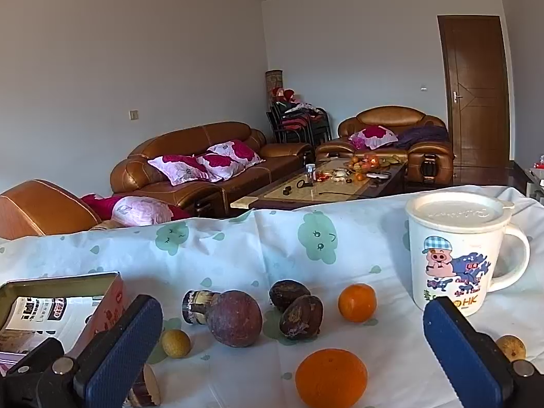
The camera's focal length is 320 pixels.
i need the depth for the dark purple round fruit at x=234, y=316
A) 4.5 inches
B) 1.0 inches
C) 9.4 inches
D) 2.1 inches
C
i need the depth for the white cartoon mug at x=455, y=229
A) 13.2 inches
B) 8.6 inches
B
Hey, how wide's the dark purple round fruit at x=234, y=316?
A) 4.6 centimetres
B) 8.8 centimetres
A
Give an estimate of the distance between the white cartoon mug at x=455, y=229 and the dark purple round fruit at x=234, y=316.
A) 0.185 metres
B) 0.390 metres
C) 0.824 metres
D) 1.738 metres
A
